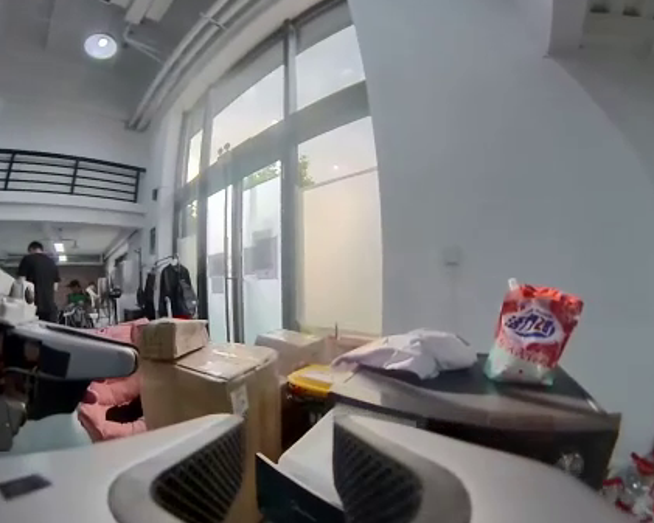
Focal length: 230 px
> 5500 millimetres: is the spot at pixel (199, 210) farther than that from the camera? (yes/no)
no
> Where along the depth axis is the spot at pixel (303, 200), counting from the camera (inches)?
~84.2 inches
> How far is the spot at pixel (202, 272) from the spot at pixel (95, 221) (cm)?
~251.3 centimetres
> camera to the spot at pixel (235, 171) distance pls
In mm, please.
~2646 millimetres
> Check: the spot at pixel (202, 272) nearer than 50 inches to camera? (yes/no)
no
